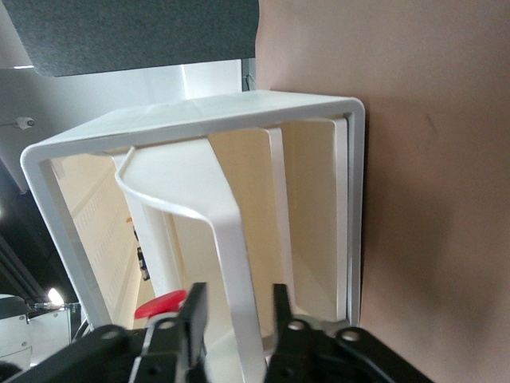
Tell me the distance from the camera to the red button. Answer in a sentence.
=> Seen from the camera, the red button lies at a depth of 0.192 m.
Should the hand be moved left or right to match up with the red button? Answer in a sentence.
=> From the hand's current position, the red button is to the left.
